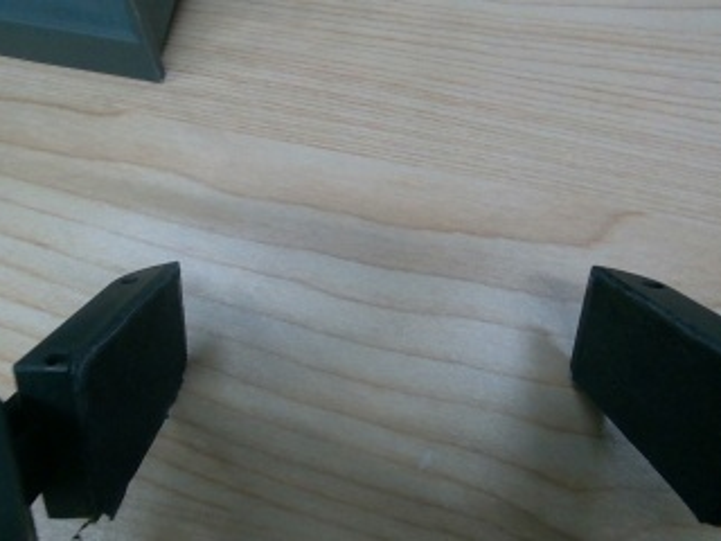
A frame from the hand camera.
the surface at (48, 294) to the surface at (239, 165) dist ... 5.4 cm
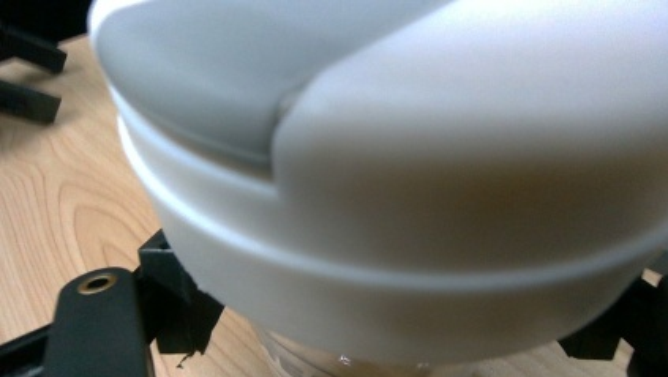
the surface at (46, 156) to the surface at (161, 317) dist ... 21.9 cm
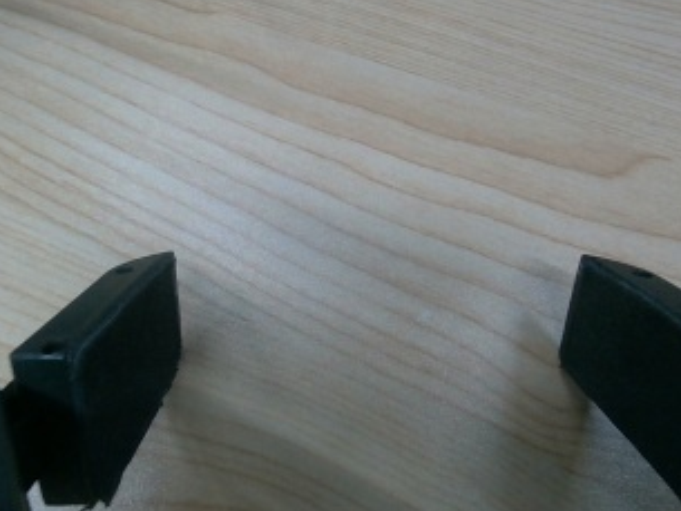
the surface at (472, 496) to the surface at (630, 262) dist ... 6.6 cm
